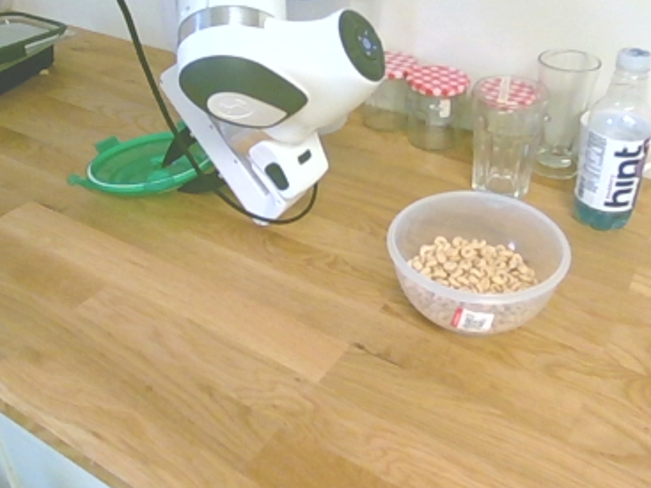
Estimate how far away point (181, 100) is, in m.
0.74
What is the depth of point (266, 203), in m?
0.73
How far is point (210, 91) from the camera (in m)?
0.55
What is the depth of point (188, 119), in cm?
74.3
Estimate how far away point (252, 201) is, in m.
0.74
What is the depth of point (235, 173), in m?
0.74
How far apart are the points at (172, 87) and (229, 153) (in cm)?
9.4
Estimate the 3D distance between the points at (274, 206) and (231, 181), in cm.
6.2
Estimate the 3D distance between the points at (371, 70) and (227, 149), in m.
0.21
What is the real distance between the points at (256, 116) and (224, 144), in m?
0.16
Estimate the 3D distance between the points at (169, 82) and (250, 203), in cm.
15.6
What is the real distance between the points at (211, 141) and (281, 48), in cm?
21.3
